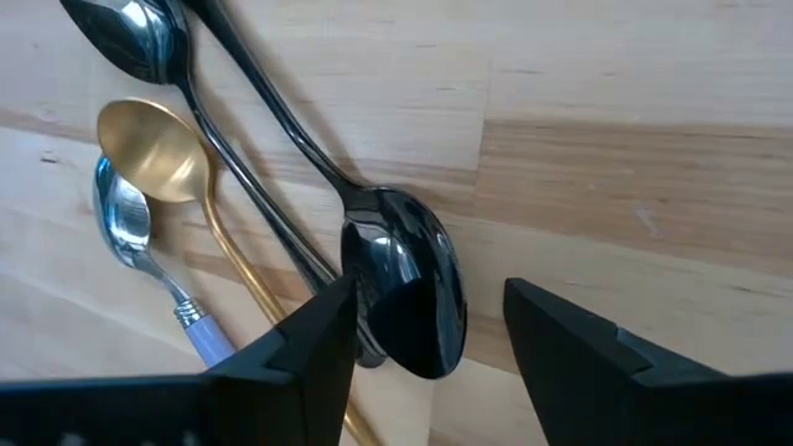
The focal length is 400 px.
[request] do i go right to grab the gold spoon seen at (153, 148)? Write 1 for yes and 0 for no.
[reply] 0
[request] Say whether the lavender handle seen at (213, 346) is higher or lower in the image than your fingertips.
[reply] In the image, the lavender handle seen at (213, 346) appears lower than the fingertips.
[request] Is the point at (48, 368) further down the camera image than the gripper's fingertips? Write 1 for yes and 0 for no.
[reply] 1.
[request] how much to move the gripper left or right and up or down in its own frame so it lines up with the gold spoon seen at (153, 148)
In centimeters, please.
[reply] Go 9.5 cm left and 3.2 cm up.
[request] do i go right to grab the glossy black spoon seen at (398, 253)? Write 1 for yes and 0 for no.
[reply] 0
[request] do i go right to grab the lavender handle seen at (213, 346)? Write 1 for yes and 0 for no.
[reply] 0
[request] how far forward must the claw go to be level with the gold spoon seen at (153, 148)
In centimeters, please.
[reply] 3.8 cm forward.
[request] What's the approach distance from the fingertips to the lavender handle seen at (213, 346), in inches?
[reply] Close to 1.3 in.
